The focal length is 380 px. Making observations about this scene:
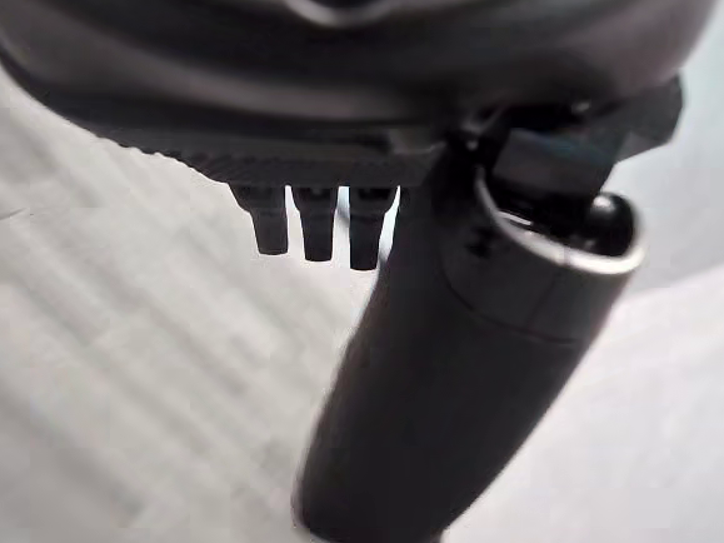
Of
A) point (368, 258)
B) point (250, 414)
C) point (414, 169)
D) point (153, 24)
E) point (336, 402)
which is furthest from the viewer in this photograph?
point (250, 414)

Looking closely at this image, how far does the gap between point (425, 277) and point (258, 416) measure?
853mm

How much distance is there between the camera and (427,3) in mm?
40

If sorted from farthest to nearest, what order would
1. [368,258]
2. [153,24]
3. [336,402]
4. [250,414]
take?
[250,414] > [368,258] > [336,402] > [153,24]

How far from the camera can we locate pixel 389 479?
0.09m

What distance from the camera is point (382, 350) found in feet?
0.26

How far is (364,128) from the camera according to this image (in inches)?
2.08

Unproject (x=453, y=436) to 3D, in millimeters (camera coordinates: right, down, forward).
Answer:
(19, 35, 80)

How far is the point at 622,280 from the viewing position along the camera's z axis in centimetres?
5.4

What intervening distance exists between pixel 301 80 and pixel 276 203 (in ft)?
0.34

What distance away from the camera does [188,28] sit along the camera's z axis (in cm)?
4.1

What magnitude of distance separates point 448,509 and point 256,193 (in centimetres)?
11.4

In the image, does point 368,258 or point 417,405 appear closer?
point 417,405

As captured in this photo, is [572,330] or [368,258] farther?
[368,258]

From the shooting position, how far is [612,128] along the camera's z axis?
0.171ft

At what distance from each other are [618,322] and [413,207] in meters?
1.27

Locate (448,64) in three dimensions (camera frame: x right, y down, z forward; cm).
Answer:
(1.0, -2.4, 4.4)

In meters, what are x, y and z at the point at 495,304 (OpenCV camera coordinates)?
(0.020, 0.005, 0.058)

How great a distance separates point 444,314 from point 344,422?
4.6 centimetres

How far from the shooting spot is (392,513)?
10.0cm

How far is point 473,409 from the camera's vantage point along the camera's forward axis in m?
0.07

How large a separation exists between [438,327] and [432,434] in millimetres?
28

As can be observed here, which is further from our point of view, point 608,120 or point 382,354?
point 382,354
